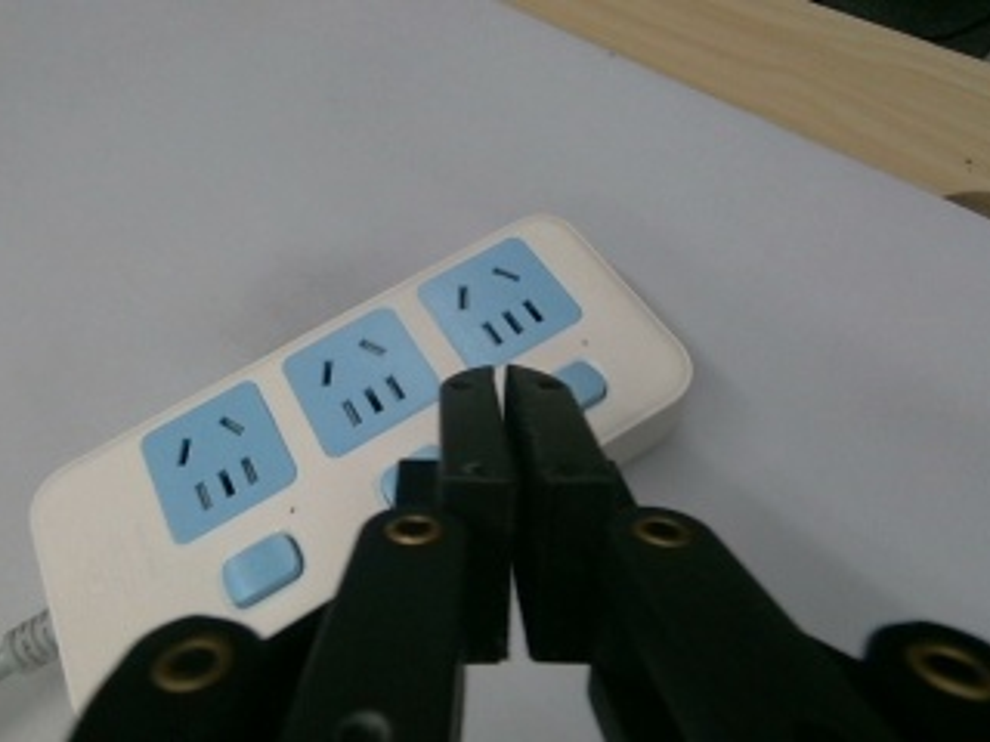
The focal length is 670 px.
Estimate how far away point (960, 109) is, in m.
0.253
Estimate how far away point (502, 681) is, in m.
0.162
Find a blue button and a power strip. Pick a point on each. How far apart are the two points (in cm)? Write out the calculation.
Blue button: pixel (264, 567), depth ≈ 15.4 cm
Power strip: pixel (199, 520), depth ≈ 16.3 cm
Gap in the image plane ≈ 2.0 cm
Depth gap = 16.3 - 15.4 = 0.9 cm
Straight-line distance = √(gap in the image plane² + depth gap²) = √(2.0² + 0.9²) = 2.2 cm
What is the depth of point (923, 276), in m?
0.201
